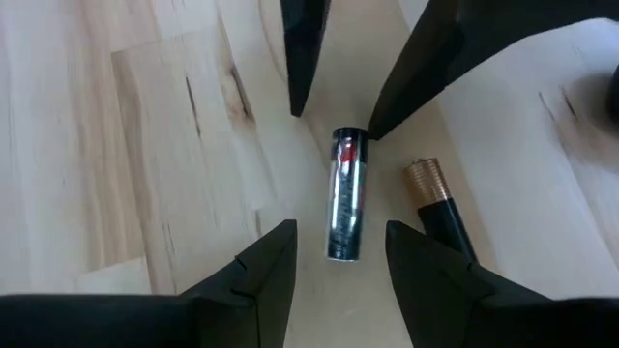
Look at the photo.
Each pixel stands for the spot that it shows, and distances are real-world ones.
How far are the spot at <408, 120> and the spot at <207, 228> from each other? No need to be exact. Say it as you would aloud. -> Ninety-three millimetres
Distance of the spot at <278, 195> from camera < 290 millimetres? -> Yes
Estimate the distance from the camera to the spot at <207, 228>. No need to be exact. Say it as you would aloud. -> One hundred twenty-three millimetres
